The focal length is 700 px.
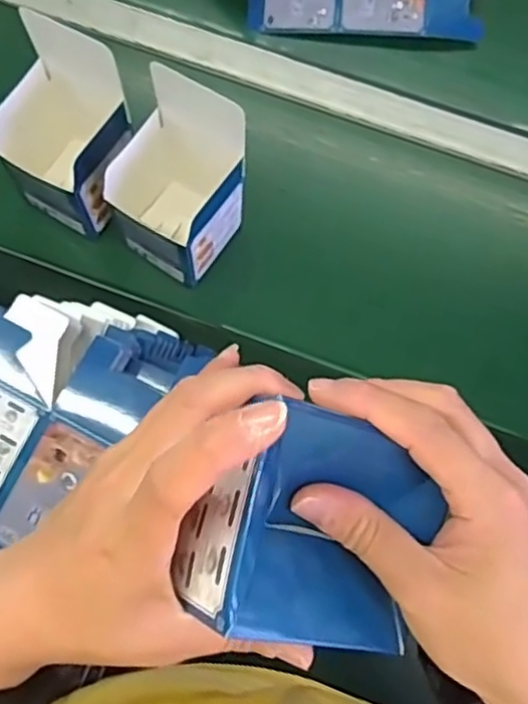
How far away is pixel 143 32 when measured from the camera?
2.297ft

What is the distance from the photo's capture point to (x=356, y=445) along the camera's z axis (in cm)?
25.9

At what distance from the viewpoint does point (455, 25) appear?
0.683m

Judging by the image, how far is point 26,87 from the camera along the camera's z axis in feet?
1.823

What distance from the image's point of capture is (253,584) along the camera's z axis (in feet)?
0.801

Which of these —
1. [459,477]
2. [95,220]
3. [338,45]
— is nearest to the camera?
[459,477]

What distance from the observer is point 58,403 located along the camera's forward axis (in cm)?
44.9

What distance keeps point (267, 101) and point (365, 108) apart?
3.82 inches

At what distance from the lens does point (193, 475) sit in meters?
0.206

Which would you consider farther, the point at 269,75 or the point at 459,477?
the point at 269,75

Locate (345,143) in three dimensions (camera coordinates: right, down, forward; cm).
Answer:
(8.0, -20.4, 67.7)

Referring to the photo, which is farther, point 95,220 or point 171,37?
point 171,37

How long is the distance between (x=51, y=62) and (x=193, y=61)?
17.1 centimetres

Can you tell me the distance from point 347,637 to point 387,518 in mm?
47

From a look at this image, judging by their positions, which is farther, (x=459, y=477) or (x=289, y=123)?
(x=289, y=123)

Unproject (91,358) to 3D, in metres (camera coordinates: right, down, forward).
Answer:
(-0.112, 0.003, 0.454)

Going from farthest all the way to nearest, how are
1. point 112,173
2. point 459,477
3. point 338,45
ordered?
point 338,45, point 112,173, point 459,477

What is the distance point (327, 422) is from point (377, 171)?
0.475 metres

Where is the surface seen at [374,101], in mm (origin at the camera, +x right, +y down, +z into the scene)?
(109, -246, 679)

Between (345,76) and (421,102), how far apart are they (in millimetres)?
82

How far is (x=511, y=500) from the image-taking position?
0.243 m

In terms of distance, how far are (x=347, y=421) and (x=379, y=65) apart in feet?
1.796

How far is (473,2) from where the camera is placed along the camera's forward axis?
68.4 centimetres
